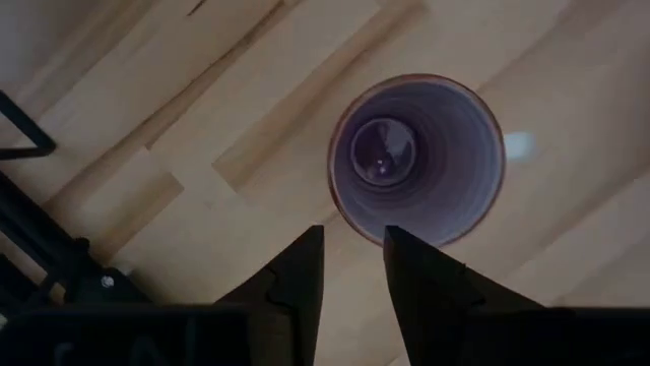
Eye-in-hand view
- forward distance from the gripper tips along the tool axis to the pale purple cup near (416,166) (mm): 123
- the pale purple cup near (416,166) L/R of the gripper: right
